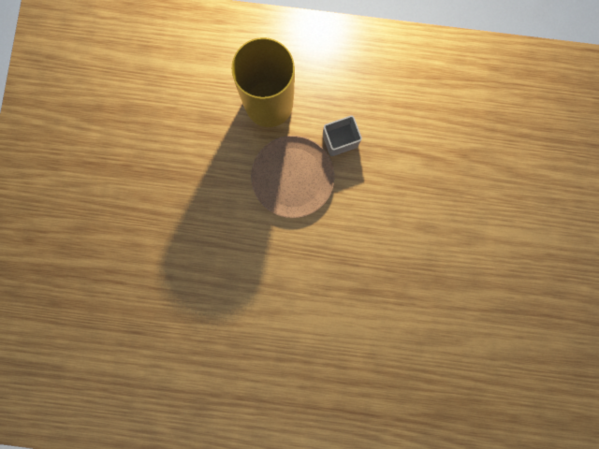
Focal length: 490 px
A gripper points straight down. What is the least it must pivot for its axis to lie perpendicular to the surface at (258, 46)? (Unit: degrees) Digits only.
90
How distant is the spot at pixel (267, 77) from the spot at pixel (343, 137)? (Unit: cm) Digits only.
22.1
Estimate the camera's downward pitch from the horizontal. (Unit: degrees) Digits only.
85
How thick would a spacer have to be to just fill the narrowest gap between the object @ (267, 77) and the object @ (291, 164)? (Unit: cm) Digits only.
3.2
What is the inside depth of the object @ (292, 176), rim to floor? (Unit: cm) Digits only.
1.4
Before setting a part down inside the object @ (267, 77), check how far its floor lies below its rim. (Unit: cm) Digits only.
20.4
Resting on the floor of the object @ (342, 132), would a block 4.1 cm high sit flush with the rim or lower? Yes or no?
Yes.
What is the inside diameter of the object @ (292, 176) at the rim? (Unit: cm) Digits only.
18.5
